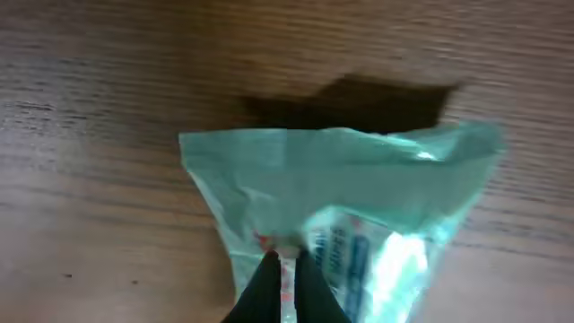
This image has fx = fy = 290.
farther from lens, point [312, 64] or point [94, 284]: Point [94, 284]
point [496, 245] distance from lens: 12.0 centimeters
nearer to lens (point [77, 30] / point [76, 226]): Point [77, 30]
the teal plastic packet at [360, 179] camera distance: 8.6 centimeters
estimated depth of point [350, 118]: 9.1 centimeters
